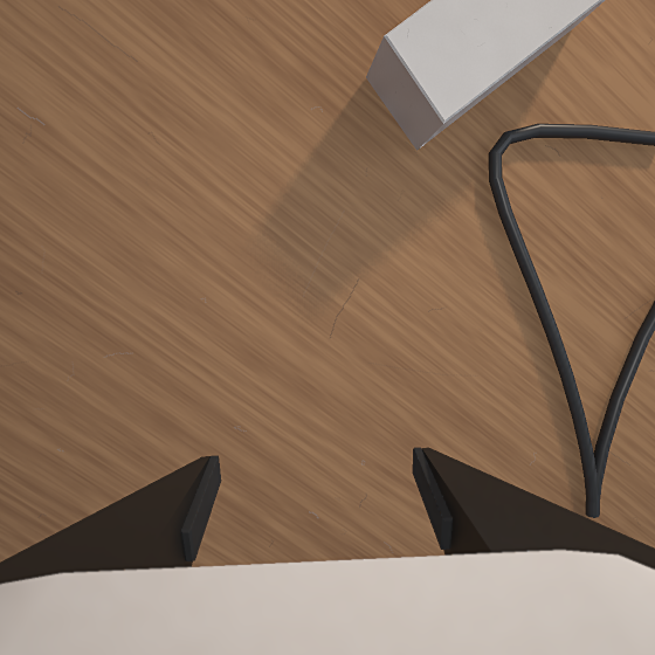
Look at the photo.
Q: I need the actual distance from the point at column 236, row 446 to the box seen at column 462, row 55, not the on-screen one. Give it in mm.
A: Approximately 200mm.
Q: From the camera, how far is the box seen at column 462, row 55 in mm?
A: Approximately 175mm.
Q: Can you tell if the point at column 402, row 352 is more than 100mm away from the camera?
A: Yes.
Q: Is the point at column 73, row 475 at a shallower depth than the point at column 649, row 191?
A: Yes.
Q: Measure the straight-line distance from the point at column 149, row 412 to the point at column 512, row 309. Give it in mm.
A: Approximately 189mm.
Q: Looking at this photo, what's the depth of the point at column 343, row 298 in mm?
A: Approximately 209mm.
